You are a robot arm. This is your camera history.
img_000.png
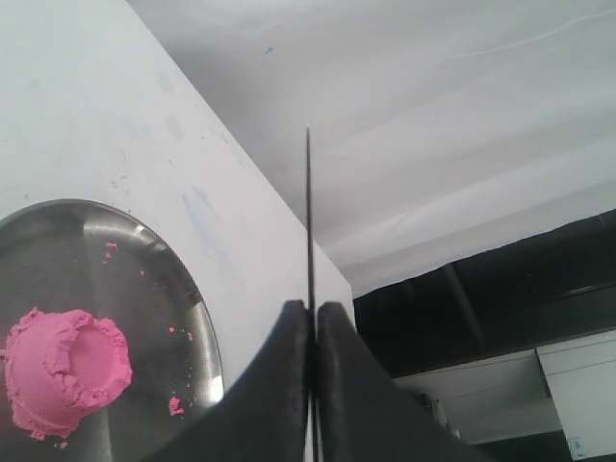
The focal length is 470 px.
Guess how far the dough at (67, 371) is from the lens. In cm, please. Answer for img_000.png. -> 27.4 centimeters.
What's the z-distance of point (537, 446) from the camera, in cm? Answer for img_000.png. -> 217.4 centimeters.
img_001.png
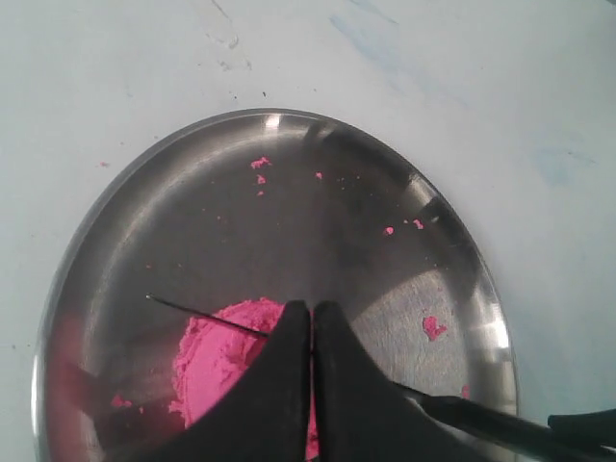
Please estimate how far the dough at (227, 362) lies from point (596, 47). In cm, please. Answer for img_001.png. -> 61.6 centimeters.
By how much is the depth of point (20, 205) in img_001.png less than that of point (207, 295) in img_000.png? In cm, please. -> 30.7 centimeters.
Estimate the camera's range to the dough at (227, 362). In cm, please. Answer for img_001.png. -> 18.1 centimeters.
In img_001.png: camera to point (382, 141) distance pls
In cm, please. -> 32.3 centimeters.
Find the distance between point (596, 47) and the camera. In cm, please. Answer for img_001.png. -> 58.8 centimeters.
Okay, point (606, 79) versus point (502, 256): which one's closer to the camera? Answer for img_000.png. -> Point (606, 79).
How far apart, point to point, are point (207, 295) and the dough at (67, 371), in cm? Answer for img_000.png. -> 22.8 centimeters.
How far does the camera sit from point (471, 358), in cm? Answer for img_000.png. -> 215.2 centimeters.
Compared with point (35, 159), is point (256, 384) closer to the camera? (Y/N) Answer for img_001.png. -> Y.
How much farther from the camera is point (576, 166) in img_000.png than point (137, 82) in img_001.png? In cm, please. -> 65.3 centimeters.
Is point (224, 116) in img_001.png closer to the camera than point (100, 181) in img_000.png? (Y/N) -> Y.
